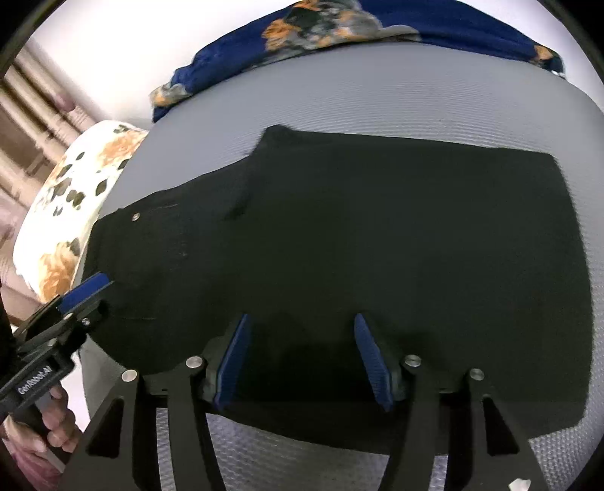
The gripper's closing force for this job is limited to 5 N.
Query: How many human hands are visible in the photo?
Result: One human hand is visible.
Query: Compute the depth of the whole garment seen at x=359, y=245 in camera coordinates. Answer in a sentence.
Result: Relative to the camera, the whole garment seen at x=359, y=245 sits at a depth of 0.135 m.
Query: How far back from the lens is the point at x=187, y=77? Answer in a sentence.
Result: Seen from the camera, the point at x=187, y=77 lies at a depth of 0.384 m.
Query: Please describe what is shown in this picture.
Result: A black garment lies spread out on a grey textured surface in front of black gripper fingers with blue pads, with a dark blue floral cloth behind it and a white floral fabric item to the left.
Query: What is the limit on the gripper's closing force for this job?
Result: The closing force is limited to 5 N.
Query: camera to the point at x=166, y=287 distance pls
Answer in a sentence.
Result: From the lens, the point at x=166, y=287 is about 0.173 m away.
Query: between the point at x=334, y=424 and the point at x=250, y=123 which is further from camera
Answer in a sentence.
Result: Between the point at x=334, y=424 and the point at x=250, y=123, the more distant from the lens is the point at x=250, y=123.
